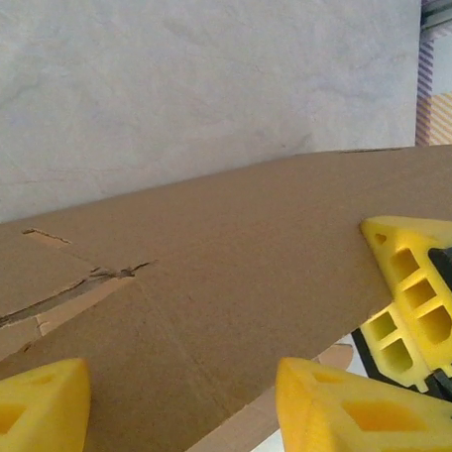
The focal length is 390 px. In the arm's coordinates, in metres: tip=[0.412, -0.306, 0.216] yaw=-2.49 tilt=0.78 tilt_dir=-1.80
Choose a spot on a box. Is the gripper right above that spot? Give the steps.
Box: at (183, 284)
Where the gripper would land: (156, 365)
Offset right in the picture ≈ 0.021 m
Offset up in the picture ≈ 0.018 m
Picture right, in the arm's axes = (cos(yaw), sin(yaw)) = (cos(-2.49), sin(-2.49)) = (-0.795, -0.606)
Picture up, in the arm's axes = (-sin(yaw), cos(yaw)) = (0.606, -0.795)
Move = offset right × picture right + offset up × picture up = 0.021 × (-0.795, -0.606) + 0.018 × (0.606, -0.795) = (-0.006, -0.027) m
New position = tip + move = (0.412, -0.306) + (-0.006, -0.027) = (0.406, -0.333) m
Distance to move = √((-0.006)² + (-0.027)²) = 0.028 m
Lined up (within 0.02 m)? 0.028 ≥ 0.02, so no
